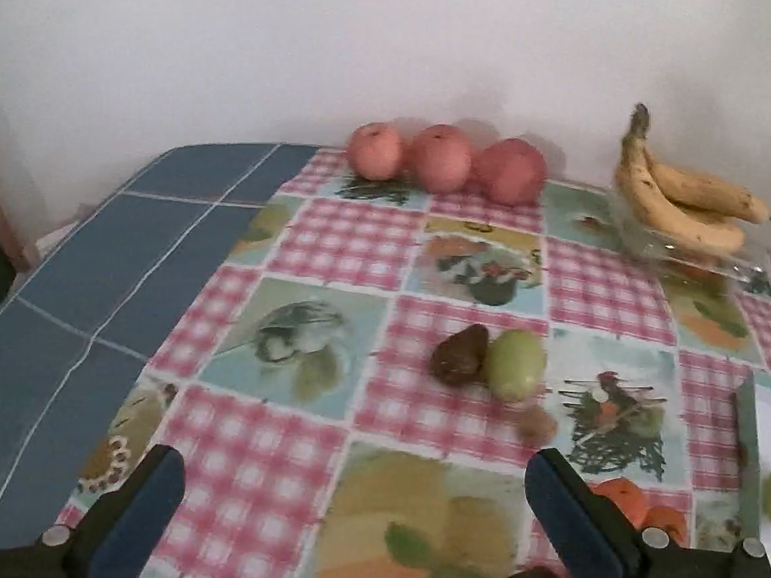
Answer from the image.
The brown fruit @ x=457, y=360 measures 34 millimeters across.
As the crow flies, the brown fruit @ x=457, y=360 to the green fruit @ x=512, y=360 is 36 millimeters.
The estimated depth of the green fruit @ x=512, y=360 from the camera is 247 millimeters.
